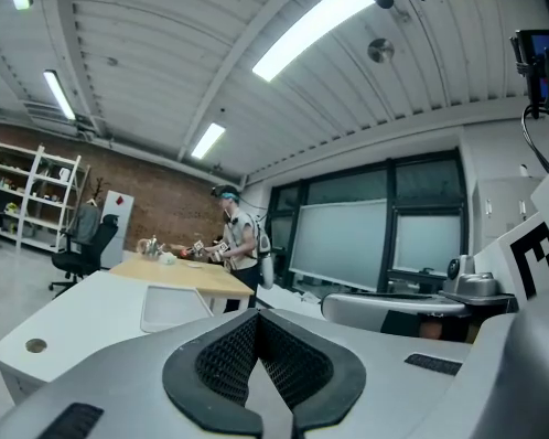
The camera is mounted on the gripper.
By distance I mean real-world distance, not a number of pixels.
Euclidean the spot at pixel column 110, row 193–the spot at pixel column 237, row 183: 3.1 metres
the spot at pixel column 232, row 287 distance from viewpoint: 1.1 metres
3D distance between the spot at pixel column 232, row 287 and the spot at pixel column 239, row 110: 2.3 metres
